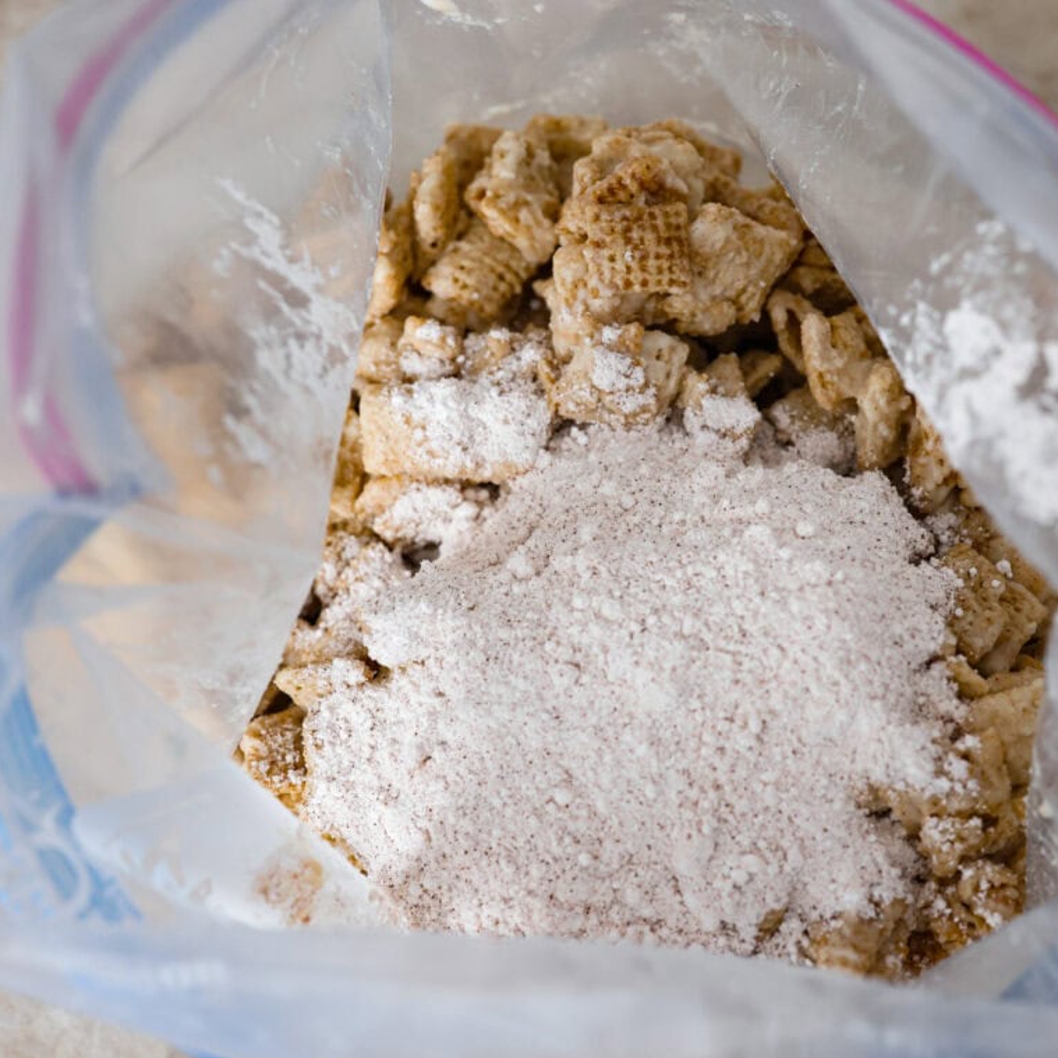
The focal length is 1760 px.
The physical width of the white powder clump located at (x=644, y=704) comes out to 0.093 m.
Looking through the camera, the coated cereal piece located at (x=455, y=428) is about 0.256 m away.
In real life, the coated cereal piece located at (x=455, y=428) is about 0.028 m long.
